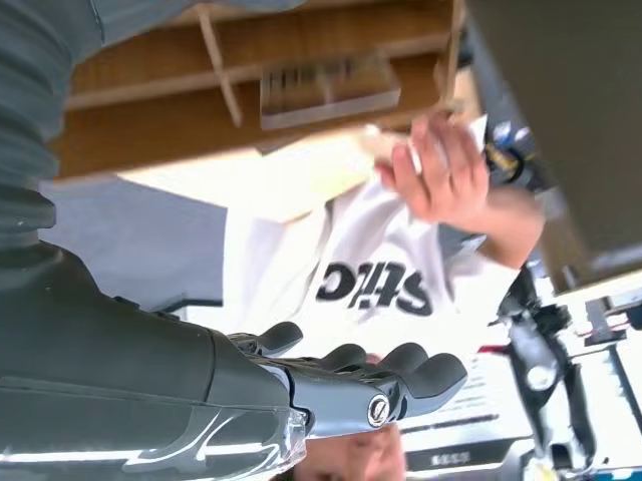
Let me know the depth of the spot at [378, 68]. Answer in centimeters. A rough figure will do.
18 cm
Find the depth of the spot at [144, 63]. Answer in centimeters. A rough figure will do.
19 cm
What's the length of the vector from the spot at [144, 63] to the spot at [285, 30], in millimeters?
63 mm
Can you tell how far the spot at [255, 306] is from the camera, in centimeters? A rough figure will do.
63 cm
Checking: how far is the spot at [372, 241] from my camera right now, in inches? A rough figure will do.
26 in
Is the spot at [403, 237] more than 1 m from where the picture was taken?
No
